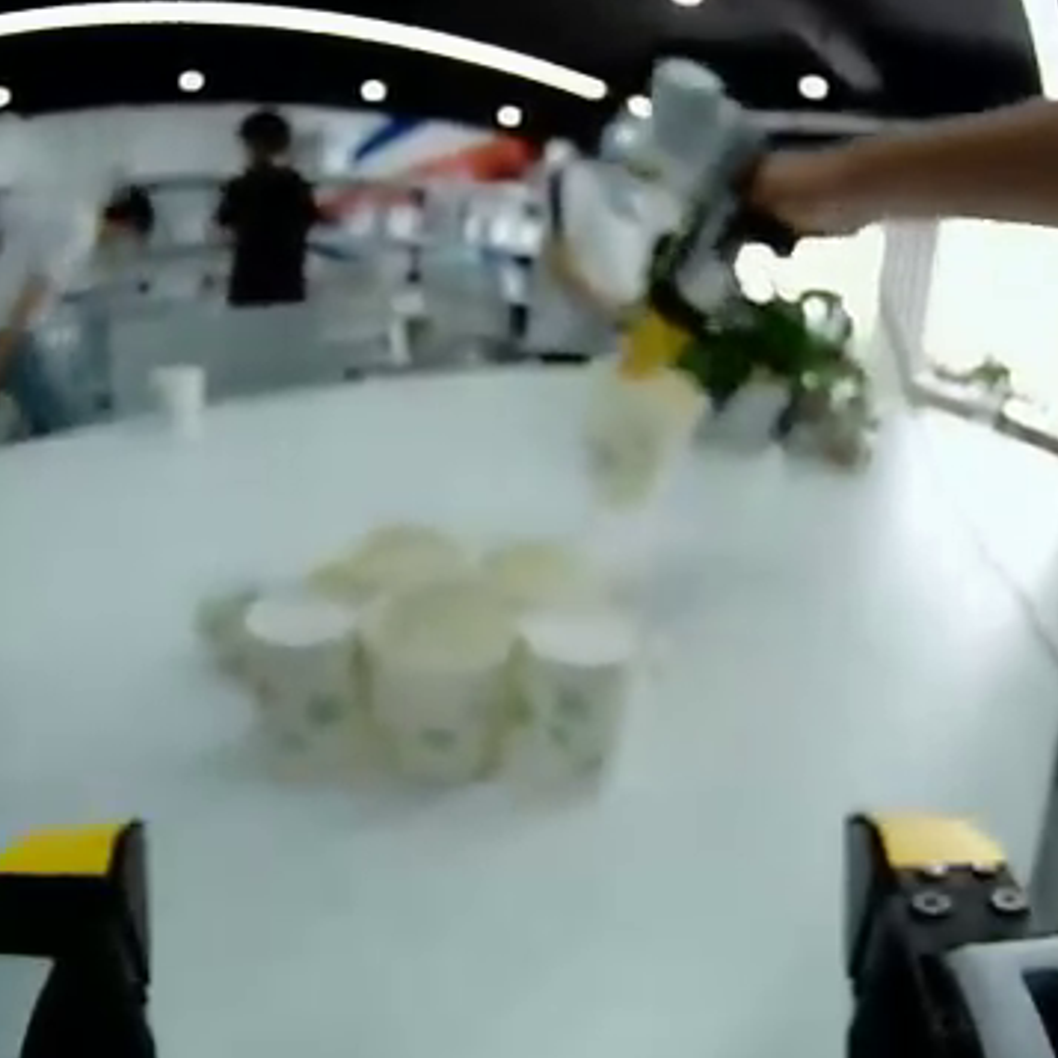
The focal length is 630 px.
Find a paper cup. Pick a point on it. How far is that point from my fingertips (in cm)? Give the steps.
Where the fingertips would meet: pixel (460, 801), depth ≈ 12.4 cm
Paper cup: pixel (576, 656), depth ≈ 26.9 cm
Forward = object depth - fingertip depth = 26.9 - 12.4 = 14.5 cm
Right of the fingertips ≈ 4.7 cm
Down from the fingertips ≈ -0.8 cm
Distance = sqrt(forward^2 + right^2 + down^2) = sqrt(14.5^2 + 4.7^2 + (-0.8)^2) = 15.3 cm
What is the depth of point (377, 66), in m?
4.117
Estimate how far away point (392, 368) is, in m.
3.099
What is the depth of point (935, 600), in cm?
49.8
